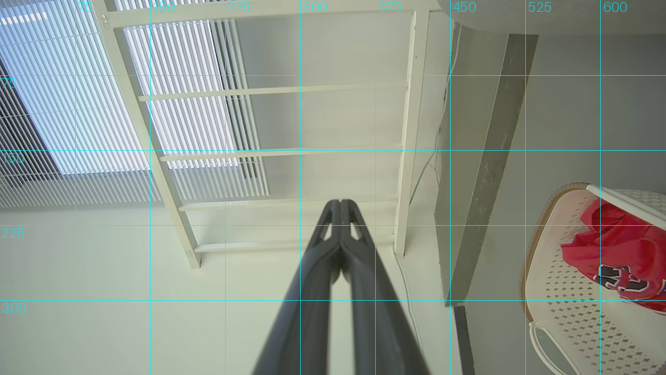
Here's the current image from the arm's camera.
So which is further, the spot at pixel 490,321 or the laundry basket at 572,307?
spot at pixel 490,321
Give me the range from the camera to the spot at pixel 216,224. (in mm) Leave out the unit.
1080
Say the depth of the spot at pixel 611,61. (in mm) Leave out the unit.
400
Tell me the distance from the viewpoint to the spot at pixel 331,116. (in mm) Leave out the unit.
1018
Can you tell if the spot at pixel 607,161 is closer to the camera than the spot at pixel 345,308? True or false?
true
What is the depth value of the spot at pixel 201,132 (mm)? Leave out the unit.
875
